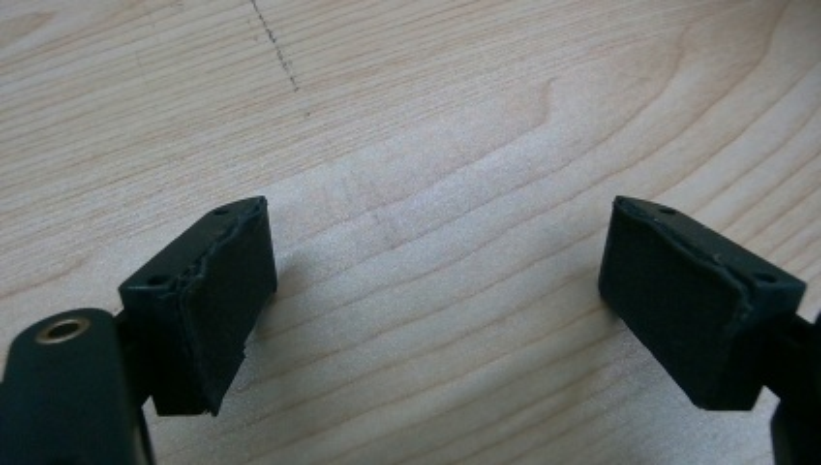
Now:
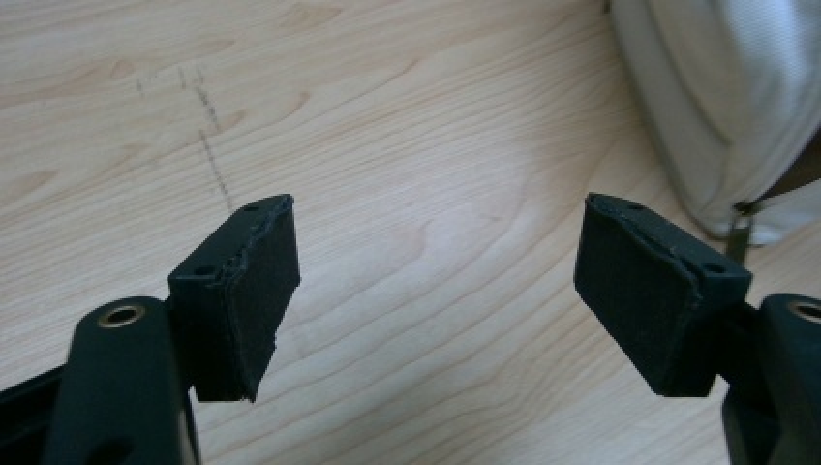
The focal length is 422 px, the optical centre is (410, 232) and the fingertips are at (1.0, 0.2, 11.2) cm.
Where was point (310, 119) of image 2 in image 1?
out of view
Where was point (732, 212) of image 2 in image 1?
out of view
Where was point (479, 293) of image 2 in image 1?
[632, 171]
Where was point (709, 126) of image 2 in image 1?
out of view
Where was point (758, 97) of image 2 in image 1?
out of view
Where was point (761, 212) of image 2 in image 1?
out of view
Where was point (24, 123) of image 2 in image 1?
out of view
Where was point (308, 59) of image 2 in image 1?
out of view
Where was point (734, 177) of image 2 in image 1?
out of view
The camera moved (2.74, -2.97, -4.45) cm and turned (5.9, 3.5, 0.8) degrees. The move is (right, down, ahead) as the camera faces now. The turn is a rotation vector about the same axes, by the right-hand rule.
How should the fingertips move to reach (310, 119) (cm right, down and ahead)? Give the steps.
Same point in image 1: out of view, so can't triangulate
Estimated depth ≈ 20.8 cm
Right of the camera = (x - centre x) * depth / focal length = (310 - 410) * 20.8 / 422 = -4.9 cm
Down from the camera = (y - centre y) * depth / focal length = (119 - 232) * 20.8 / 422 = -5.6 cm
Offset = (right, down, depth) - fingertips = (-4.9, -5.6, 20.8) - (1.0, 0.2, 11.2) = (-5.9, -5.8, 9.6) cm
Between the fingers? no
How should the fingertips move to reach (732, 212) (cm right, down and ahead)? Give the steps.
Same point in image 1: out of view, so can't triangulate
Estimated depth ≈ 16.8 cm
Right of the camera ≈ 13.0 cm
Down from the camera ≈ -0.8 cm
Offset = (right, down, depth) - fingertips = (13.0, -0.8, 16.8) - (1.0, 0.2, 11.2) = (12.0, -1.0, 5.6) cm
Between the fingers? no
